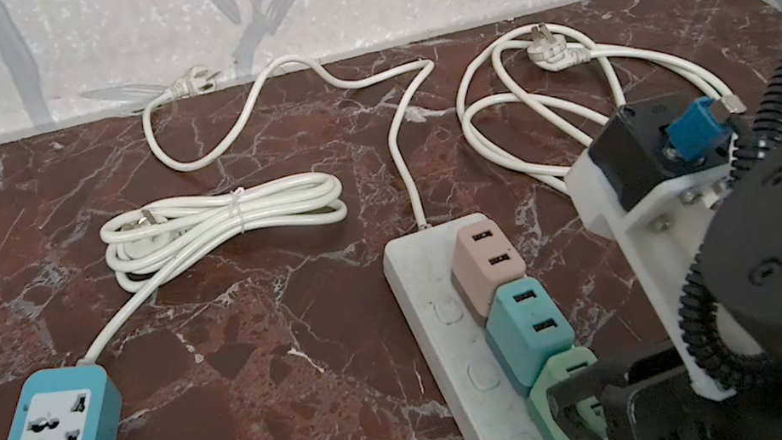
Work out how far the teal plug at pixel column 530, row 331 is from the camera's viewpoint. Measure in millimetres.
around 295 mm
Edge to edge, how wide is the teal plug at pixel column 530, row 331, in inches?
around 1.7 in
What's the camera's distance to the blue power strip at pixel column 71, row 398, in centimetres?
around 32.8 cm
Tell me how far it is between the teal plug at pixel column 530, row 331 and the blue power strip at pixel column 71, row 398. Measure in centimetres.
around 25.7 cm
